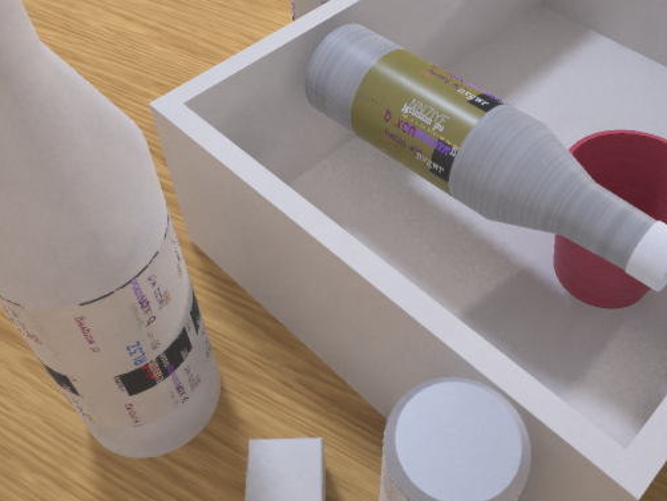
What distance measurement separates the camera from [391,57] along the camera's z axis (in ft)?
1.327

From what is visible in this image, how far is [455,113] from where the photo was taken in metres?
0.374

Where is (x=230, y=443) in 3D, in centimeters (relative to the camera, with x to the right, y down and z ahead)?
(-5.6, 10.5, 40.1)

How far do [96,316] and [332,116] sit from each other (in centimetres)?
20.4

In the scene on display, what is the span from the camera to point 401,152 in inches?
15.68

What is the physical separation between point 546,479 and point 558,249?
17.0 centimetres

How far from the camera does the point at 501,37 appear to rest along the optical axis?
60.5cm

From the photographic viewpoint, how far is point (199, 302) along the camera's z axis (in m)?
0.455

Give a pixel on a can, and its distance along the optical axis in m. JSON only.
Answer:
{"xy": [447, 485], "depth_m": 0.248}

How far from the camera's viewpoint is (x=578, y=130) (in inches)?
21.03

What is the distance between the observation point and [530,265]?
1.513 ft

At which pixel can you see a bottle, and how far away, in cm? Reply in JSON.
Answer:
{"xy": [481, 152], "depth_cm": 36.2}

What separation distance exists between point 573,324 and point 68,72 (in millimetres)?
321

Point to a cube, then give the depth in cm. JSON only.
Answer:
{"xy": [286, 488], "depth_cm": 34.8}

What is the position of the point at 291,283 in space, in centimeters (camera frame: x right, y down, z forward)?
(-2.2, 1.8, 39.0)

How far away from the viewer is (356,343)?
0.371 metres
